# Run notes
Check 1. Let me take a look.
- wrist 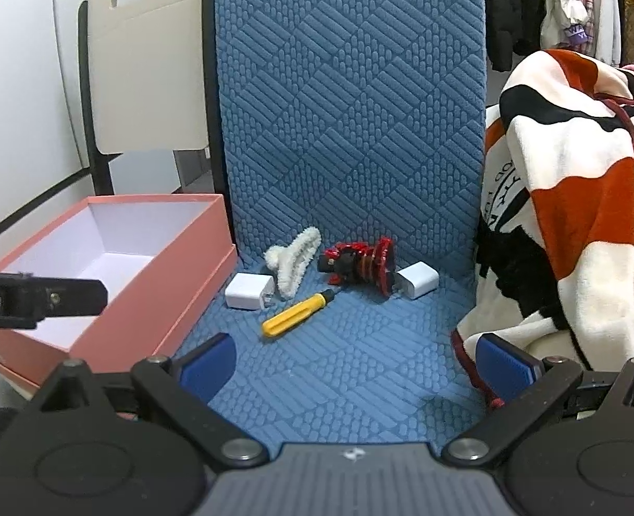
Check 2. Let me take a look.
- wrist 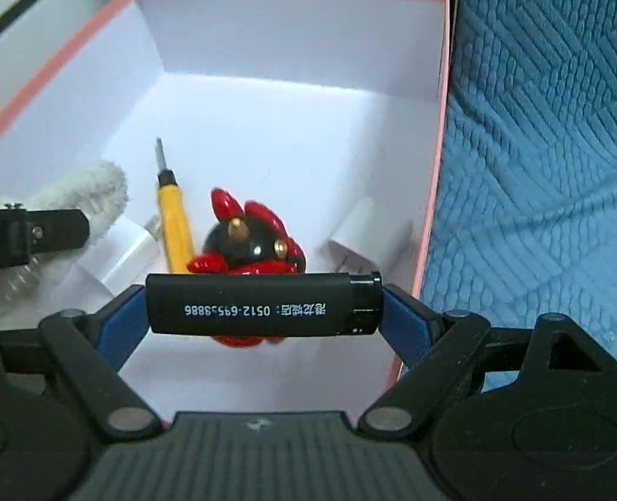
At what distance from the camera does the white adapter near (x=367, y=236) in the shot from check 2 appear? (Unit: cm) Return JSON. {"estimate_cm": 32.9}
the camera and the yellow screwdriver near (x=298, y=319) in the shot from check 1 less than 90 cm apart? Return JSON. {"estimate": true}
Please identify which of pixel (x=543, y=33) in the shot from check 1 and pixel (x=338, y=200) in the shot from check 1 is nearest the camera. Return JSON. {"estimate": "pixel (x=338, y=200) in the shot from check 1"}
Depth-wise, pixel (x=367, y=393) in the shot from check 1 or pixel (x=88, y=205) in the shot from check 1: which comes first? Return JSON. {"estimate": "pixel (x=367, y=393) in the shot from check 1"}
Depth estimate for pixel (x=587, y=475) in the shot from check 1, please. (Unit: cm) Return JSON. {"estimate_cm": 4.1}
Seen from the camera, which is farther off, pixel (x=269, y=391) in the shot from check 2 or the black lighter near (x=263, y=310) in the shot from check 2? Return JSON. {"estimate": "pixel (x=269, y=391) in the shot from check 2"}
